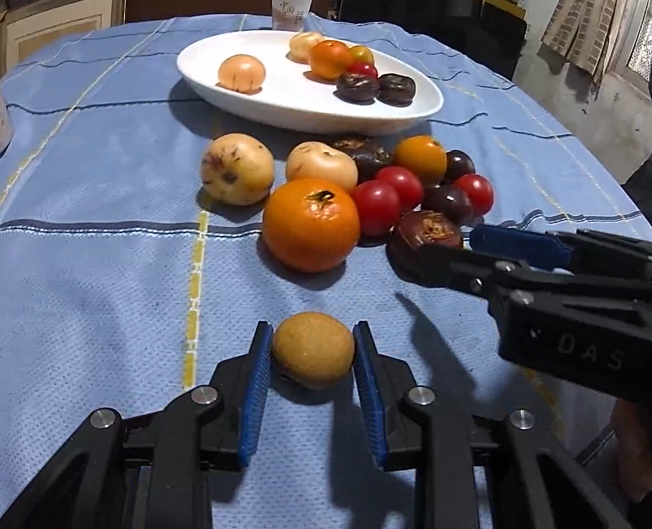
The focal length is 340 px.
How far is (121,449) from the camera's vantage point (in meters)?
0.057

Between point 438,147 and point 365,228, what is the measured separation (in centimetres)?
8.5

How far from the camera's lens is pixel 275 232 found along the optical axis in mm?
147

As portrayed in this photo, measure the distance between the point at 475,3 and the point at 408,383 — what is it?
171.5 cm

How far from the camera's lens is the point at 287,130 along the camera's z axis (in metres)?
0.243

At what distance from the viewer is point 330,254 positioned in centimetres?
14.8

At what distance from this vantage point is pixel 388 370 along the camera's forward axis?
89mm

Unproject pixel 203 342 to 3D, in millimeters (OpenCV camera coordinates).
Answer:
(-50, 33, 129)

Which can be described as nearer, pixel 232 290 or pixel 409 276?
pixel 232 290

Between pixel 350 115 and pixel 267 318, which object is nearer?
pixel 267 318

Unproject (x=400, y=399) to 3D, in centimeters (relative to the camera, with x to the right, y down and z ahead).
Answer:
(1.9, 3.3, 7.7)

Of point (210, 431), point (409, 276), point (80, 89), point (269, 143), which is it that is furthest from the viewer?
point (80, 89)

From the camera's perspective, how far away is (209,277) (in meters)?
0.152

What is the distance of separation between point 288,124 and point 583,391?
0.251 meters

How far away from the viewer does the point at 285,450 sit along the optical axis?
108 mm

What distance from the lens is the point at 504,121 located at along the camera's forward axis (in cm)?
38.2

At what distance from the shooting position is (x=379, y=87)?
11.43 inches

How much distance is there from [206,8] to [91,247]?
52.00 inches

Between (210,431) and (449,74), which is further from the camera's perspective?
(449,74)

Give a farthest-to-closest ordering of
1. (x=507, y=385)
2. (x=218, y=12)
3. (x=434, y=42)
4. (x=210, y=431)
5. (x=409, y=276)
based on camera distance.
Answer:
(x=218, y=12)
(x=434, y=42)
(x=409, y=276)
(x=507, y=385)
(x=210, y=431)

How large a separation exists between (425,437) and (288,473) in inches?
2.48

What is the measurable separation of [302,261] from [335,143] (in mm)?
105

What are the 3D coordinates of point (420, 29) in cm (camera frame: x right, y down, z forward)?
(42.3, -100.6, 115.7)
